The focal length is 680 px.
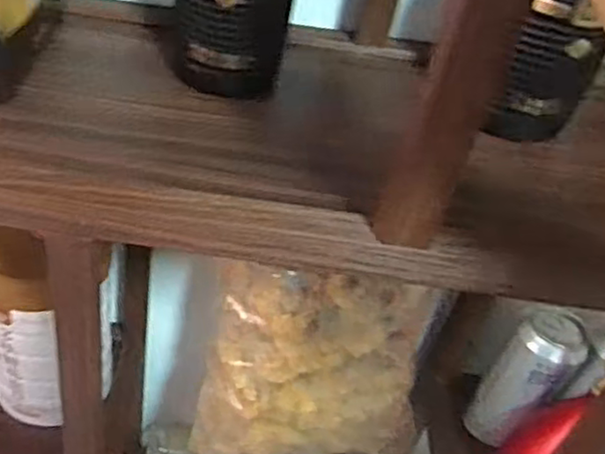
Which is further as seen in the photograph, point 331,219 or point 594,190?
point 594,190

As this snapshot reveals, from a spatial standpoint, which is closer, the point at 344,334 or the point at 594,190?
the point at 594,190

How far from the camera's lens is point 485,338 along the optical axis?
77.9 cm

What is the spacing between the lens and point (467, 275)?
0.379 metres

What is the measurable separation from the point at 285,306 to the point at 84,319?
8.92 inches

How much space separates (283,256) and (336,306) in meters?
0.242

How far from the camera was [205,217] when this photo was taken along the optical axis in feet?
1.192

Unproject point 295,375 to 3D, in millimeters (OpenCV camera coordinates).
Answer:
(-8, 136, 619)

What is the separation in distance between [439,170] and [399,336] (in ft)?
1.065

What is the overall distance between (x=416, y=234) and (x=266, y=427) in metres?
0.351

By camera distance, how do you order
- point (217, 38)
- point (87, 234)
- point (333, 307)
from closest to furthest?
1. point (87, 234)
2. point (217, 38)
3. point (333, 307)

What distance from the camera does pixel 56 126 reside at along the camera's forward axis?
1.380ft

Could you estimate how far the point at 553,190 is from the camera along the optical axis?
0.465 metres

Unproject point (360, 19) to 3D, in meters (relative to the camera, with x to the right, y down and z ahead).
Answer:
(0.041, -0.158, 0.558)

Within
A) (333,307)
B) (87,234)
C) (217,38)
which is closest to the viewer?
(87,234)

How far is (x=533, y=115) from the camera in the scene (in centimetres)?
48.2

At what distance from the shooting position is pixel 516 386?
2.328 feet

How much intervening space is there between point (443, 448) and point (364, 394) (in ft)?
0.518

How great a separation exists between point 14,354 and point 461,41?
19.07 inches

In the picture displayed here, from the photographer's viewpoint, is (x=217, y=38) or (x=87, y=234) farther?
(x=217, y=38)

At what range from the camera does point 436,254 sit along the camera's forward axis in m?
0.370

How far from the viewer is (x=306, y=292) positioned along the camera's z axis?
595mm

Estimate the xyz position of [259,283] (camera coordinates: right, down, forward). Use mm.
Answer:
(-40, 51, 599)
